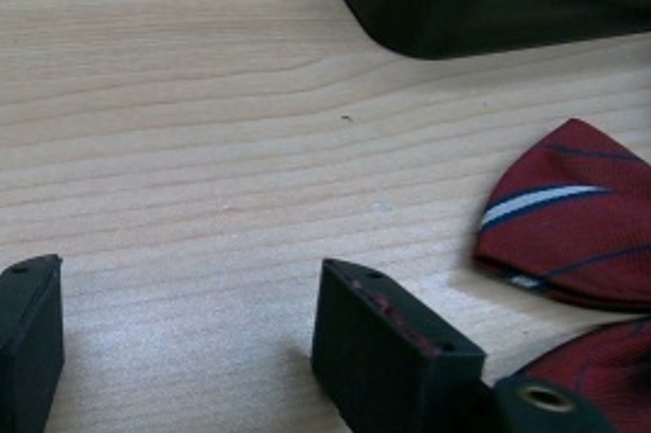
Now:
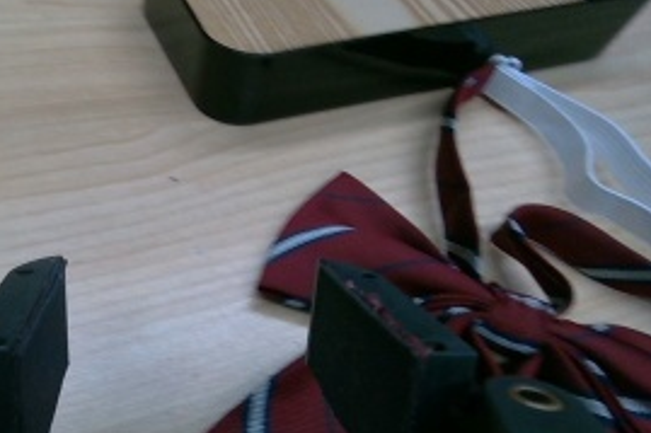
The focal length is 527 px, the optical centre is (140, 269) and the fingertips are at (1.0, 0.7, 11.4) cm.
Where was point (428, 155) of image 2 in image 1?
out of view
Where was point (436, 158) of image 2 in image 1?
out of view
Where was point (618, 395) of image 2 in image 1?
out of view
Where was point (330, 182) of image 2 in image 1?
[555, 132]
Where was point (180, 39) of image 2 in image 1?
out of view
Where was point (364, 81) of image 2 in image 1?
[587, 12]
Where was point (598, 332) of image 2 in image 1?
out of view
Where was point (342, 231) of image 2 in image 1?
[583, 192]
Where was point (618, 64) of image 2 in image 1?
out of view
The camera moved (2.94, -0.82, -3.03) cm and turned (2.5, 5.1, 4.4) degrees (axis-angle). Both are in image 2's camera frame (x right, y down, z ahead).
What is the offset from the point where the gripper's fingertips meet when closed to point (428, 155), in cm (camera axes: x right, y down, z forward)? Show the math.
In image 1: out of view, so can't triangulate
Depth ~ 19.3 cm
Right of the camera = (x - centre x) * depth / focal length = (428 - 140) * 19.3 / 527 = 10.5 cm
Down from the camera = (y - centre y) * depth / focal length = (155 - 269) * 19.3 / 527 = -4.2 cm
From the fingertips = (right, down, depth) - fingertips = (10.5, -4.2, 19.3) - (1.0, 0.7, 11.4) = (9.5, -4.9, 7.9) cm
Between the fingers? no
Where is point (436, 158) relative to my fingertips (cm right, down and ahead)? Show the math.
In image 1: out of view, so can't triangulate
Depth ~ 18.8 cm
Right of the camera = (x - centre x) * depth / focal length = (436 - 140) * 18.8 / 527 = 10.6 cm
Down from the camera = (y - centre y) * depth / focal length = (158 - 269) * 18.8 / 527 = -4.0 cm
From the fingertips = (right, down, depth) - fingertips = (10.6, -4.0, 18.8) - (1.0, 0.7, 11.4) = (9.6, -4.7, 7.4) cm
Between the fingers? no
